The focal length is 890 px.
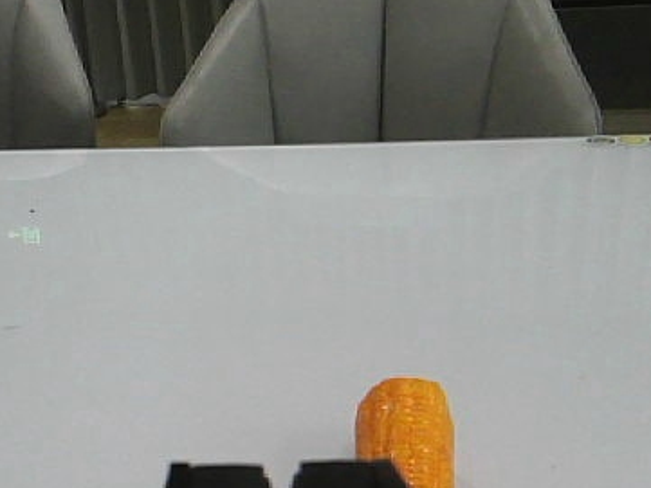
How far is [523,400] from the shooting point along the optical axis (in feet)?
1.535

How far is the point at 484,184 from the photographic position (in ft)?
2.533

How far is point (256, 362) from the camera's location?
1.664 feet

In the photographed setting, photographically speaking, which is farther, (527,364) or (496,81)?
(496,81)

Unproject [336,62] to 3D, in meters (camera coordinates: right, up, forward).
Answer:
(0.012, 0.210, 1.043)

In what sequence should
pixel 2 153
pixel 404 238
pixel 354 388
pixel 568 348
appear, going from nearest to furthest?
pixel 354 388 → pixel 568 348 → pixel 404 238 → pixel 2 153

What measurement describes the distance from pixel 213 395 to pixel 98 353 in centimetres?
8.8

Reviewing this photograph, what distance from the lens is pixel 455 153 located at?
2.790ft

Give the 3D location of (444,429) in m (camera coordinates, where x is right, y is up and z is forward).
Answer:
(0.051, -0.079, 0.380)

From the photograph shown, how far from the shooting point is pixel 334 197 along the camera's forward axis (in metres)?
0.755

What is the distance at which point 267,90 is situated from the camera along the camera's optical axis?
103.7 centimetres

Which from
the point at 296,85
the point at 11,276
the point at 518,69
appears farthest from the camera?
the point at 296,85

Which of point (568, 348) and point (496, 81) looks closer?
point (568, 348)

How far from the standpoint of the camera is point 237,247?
26.16 inches

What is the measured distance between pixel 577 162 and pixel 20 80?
70.4 centimetres

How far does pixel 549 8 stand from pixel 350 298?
0.537m

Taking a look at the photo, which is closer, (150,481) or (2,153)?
(150,481)

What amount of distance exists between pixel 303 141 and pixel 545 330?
56.4 centimetres

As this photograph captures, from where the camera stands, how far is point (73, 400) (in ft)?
1.555

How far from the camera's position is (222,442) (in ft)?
1.437

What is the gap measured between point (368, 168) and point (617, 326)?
33.3cm

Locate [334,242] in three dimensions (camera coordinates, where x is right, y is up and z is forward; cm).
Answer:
(0.7, 0.1, 66.7)

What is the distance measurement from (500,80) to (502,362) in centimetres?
53.9
